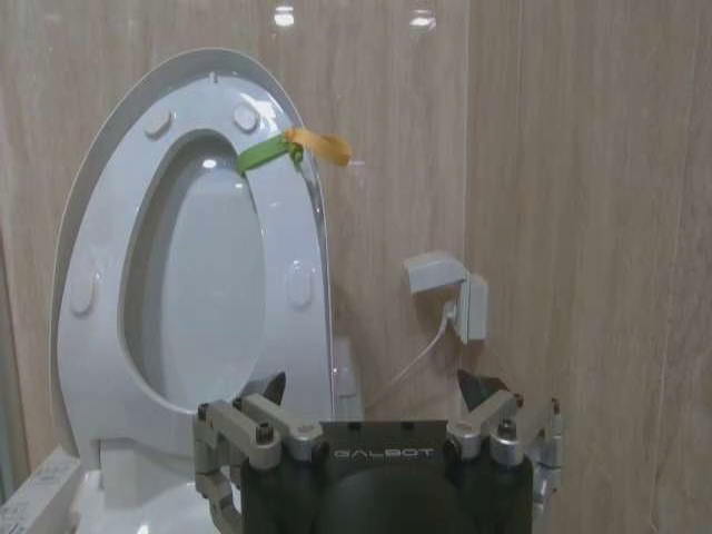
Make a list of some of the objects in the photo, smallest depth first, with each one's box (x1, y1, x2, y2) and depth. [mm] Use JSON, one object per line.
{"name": "green and yellow strap", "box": [237, 128, 352, 175], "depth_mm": 503}
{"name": "white toilet", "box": [50, 49, 358, 534], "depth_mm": 564}
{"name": "white wall socket", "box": [404, 251, 488, 344], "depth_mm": 727}

